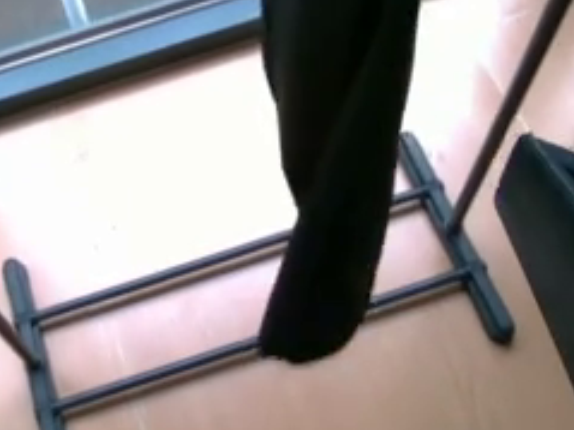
Input: Between the surface at (243, 335) and the surface at (178, 78), which is further from where the shot was taken?
Output: surface at (178, 78)
